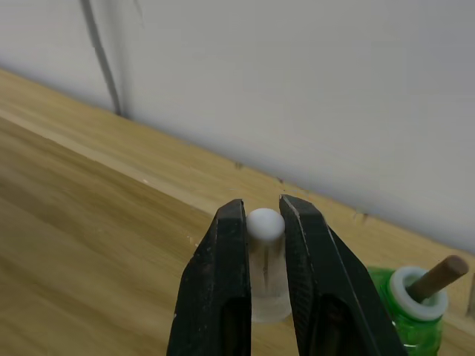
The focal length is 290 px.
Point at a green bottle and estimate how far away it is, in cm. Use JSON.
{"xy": [418, 322], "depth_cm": 10.8}
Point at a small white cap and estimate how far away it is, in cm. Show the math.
Pixel: (266, 225)
Edges: (265, 208), (265, 241)
Apparent size = 241 − 208 = 33 px
Physical size ≈ 1.1 cm
Distance from the camera = focal length × physical size / apparent size = 290 × 1.1 / 33 = 9.7 cm
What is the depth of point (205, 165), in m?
0.20
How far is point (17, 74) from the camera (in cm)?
28.5
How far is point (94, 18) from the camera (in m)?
0.20
